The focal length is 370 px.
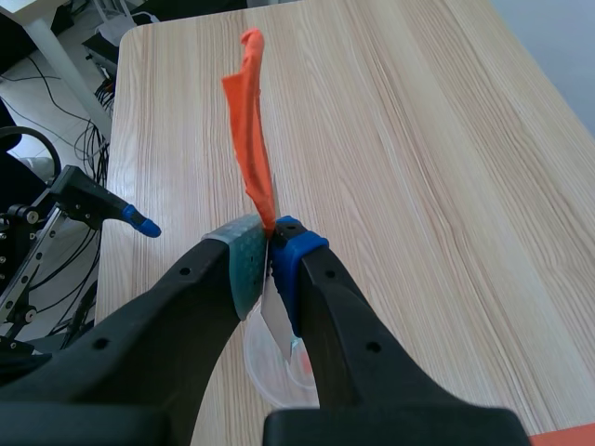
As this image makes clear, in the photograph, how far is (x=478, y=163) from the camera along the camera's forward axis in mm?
440

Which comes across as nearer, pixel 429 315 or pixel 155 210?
pixel 429 315

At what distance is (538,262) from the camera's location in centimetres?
37.5

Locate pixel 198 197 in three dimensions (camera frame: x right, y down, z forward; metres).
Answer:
(-0.125, -0.028, 0.434)

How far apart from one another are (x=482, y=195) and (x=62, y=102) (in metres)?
1.604

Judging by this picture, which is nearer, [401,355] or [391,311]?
[401,355]

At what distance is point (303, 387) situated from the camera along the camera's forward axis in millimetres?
327

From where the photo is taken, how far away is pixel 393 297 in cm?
36.6

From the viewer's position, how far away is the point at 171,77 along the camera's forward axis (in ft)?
1.764

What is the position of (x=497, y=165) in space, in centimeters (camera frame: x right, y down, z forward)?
(23.5, -6.7, 43.6)

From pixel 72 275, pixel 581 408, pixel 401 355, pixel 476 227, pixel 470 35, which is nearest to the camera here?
pixel 401 355

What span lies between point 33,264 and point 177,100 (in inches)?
11.82

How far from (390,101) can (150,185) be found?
334mm

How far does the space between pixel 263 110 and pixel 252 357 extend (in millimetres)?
321

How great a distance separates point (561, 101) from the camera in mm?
481

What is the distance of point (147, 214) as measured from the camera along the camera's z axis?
427mm

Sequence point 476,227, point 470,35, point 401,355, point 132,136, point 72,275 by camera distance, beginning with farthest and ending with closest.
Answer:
1. point 72,275
2. point 470,35
3. point 132,136
4. point 476,227
5. point 401,355

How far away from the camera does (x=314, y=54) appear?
1.800 ft

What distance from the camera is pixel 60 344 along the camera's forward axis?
530 mm

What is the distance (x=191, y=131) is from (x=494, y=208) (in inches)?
15.29

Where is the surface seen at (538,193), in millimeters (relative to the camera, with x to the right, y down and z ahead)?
(271, -32, 415)

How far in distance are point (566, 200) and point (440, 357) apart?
0.789 feet

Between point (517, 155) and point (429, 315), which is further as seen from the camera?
point (517, 155)
